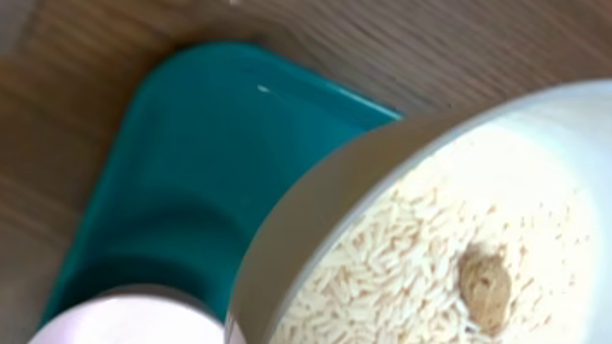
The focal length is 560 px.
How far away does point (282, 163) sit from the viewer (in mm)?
286

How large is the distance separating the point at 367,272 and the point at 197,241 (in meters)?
0.178

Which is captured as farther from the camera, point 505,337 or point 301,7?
point 301,7

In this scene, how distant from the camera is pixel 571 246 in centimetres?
13.2

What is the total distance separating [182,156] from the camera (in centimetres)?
27.5

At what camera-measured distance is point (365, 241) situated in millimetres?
119

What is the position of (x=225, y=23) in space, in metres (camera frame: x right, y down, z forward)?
(-0.039, -0.070, 0.271)

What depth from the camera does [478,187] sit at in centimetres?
12.1

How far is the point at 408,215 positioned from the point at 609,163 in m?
0.041

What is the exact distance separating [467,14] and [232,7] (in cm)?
11.5

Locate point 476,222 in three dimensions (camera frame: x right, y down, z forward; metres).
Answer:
(0.035, 0.011, 0.124)

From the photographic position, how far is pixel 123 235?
0.275 m

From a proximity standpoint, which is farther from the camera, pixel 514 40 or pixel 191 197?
pixel 514 40

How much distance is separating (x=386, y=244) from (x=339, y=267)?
11 millimetres

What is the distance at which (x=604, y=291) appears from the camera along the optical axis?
0.136m

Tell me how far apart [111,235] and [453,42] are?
0.195 meters

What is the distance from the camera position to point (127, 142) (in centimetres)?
25.6

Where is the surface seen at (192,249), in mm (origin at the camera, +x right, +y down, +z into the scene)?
(-59, 40, 285)

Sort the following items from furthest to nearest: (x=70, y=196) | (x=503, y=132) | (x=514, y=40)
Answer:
(x=514, y=40)
(x=70, y=196)
(x=503, y=132)

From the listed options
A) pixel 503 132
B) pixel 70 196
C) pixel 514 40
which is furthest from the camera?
pixel 514 40

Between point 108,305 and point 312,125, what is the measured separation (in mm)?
131

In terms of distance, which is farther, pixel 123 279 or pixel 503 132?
pixel 123 279

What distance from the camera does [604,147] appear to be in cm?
12.0
